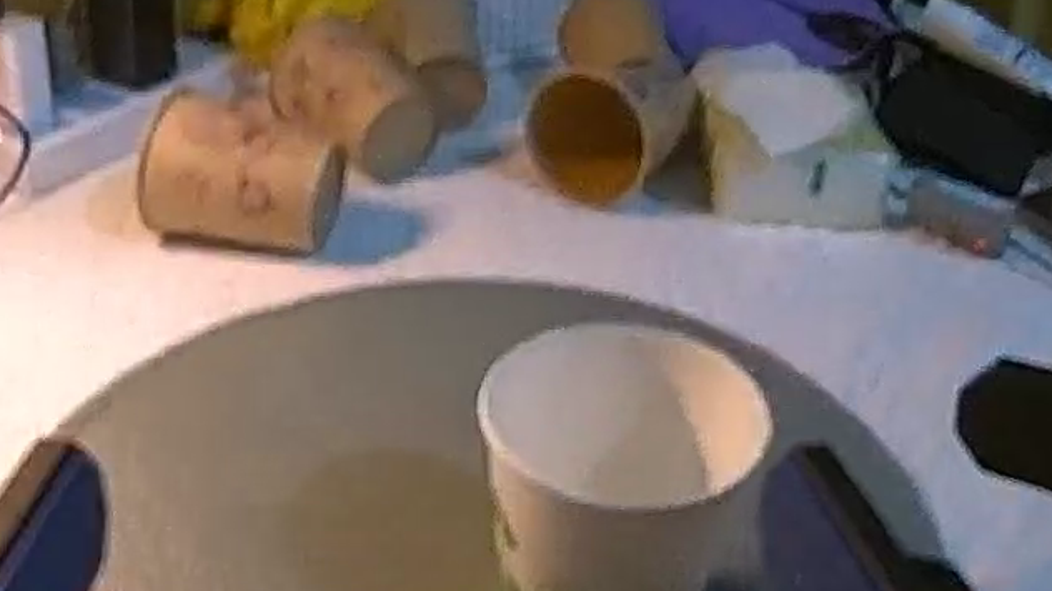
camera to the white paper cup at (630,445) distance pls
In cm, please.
28.1 cm
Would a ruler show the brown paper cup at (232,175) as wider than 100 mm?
Nope
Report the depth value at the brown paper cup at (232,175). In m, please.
0.450 m
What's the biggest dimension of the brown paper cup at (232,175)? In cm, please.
9.4 cm
